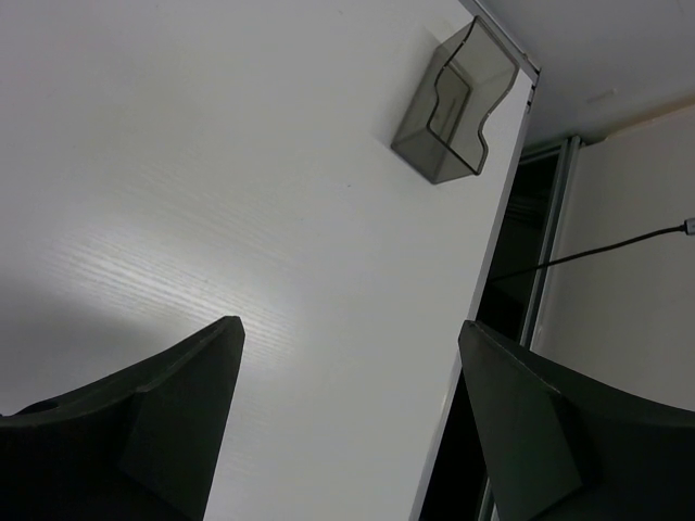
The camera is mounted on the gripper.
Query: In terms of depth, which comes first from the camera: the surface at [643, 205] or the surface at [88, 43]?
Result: the surface at [88, 43]
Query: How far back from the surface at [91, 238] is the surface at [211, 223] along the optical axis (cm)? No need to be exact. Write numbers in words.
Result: five centimetres
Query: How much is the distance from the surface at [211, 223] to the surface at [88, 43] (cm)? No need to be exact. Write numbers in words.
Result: fifteen centimetres
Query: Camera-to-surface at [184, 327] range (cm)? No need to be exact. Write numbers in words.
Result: thirty-three centimetres
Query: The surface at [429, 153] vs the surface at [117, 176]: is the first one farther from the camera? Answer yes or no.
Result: yes
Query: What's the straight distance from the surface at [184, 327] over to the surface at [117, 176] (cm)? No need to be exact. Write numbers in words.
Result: twelve centimetres
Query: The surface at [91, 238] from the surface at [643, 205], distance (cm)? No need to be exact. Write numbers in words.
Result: seventy centimetres
